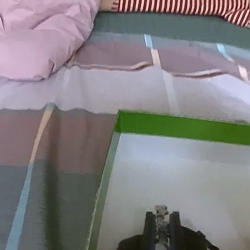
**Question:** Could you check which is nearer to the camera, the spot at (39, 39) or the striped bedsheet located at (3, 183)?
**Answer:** The striped bedsheet located at (3, 183), I think.

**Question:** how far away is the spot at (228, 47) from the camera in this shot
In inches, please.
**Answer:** 22.7 in.

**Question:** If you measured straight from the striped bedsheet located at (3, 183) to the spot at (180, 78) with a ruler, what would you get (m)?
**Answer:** 0.350 m or so.

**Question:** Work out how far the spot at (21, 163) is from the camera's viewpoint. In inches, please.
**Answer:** Depth: 11.8 in.

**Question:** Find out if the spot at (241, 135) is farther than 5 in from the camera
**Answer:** Yes.

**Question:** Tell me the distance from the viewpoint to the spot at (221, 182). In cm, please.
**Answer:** Looks like 27.1 cm.

